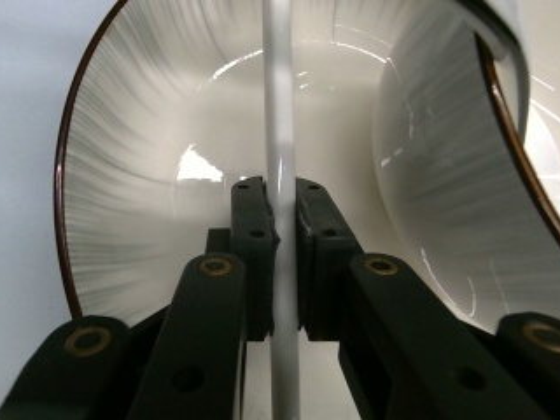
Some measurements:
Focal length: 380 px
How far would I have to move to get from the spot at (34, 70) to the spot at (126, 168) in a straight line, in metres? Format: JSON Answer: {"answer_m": 0.047}
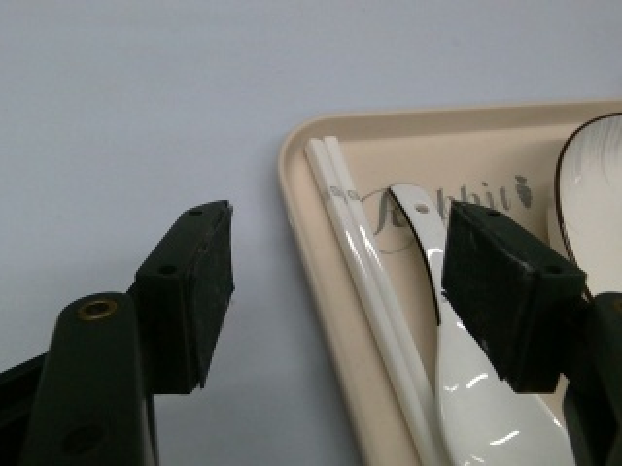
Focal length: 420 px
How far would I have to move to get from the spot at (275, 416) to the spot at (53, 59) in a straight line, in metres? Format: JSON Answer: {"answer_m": 0.185}
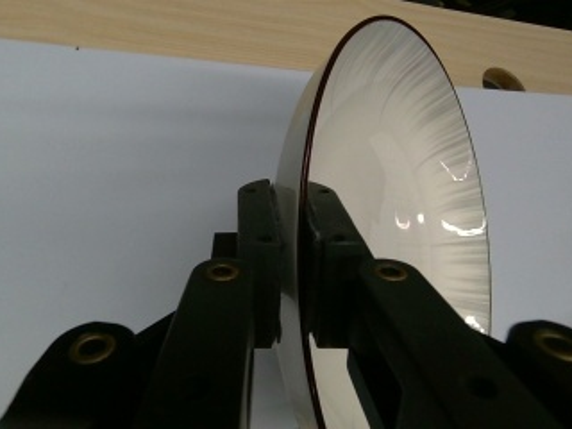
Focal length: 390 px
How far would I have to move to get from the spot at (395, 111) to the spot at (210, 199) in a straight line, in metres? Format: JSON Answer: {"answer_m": 0.103}
